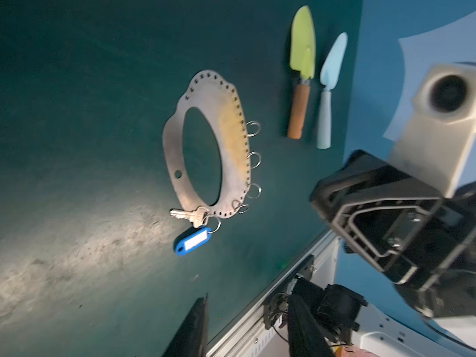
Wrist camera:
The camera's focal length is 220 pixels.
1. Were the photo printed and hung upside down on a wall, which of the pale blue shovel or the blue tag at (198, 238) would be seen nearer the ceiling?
the blue tag
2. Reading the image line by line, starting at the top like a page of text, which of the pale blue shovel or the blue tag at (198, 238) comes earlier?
the pale blue shovel
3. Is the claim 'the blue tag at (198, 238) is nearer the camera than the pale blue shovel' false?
no
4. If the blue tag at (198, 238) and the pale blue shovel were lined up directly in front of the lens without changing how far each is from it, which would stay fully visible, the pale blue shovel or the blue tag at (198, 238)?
the blue tag
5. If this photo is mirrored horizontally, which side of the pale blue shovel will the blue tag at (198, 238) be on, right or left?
right
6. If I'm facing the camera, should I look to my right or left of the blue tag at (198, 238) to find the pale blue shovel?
left
